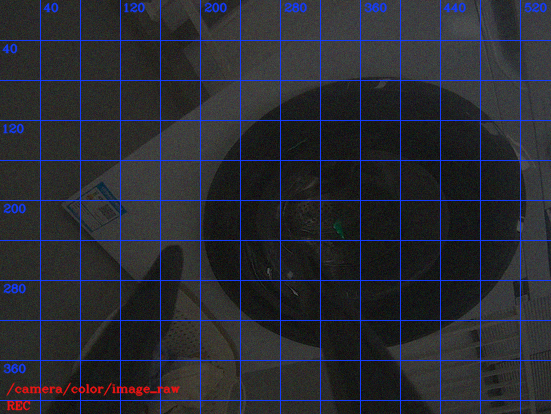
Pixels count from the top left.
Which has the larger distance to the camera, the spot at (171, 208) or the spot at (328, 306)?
the spot at (171, 208)
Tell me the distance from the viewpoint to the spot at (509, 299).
55.9 cm
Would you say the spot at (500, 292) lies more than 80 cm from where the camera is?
no
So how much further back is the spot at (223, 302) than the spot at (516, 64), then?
21.4 cm
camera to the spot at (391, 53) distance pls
37.2 cm
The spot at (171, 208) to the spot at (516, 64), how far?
53.3 cm
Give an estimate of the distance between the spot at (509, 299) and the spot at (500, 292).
3.0 cm
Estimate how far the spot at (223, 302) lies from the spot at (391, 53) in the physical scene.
52.4 cm
